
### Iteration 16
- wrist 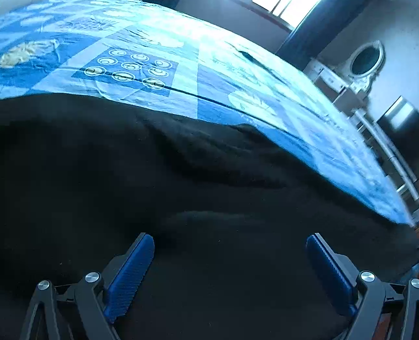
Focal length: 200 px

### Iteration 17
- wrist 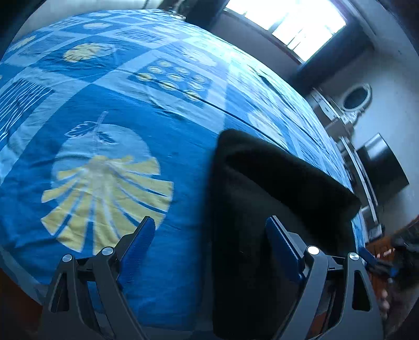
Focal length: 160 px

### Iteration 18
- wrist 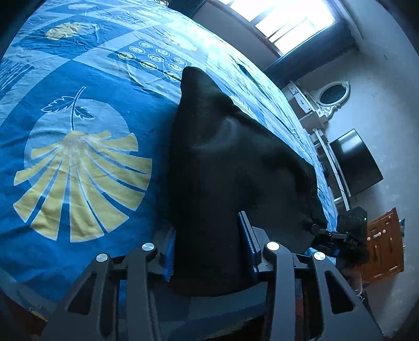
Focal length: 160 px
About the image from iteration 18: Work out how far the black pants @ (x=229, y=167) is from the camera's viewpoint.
Somewhere near 14.1 cm.

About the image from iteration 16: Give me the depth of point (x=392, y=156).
About 126.9 cm.

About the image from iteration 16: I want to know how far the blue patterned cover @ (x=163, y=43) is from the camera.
Roughly 40.8 cm from the viewpoint.

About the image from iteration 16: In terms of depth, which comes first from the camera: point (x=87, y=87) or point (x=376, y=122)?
Point (x=87, y=87), it seems.

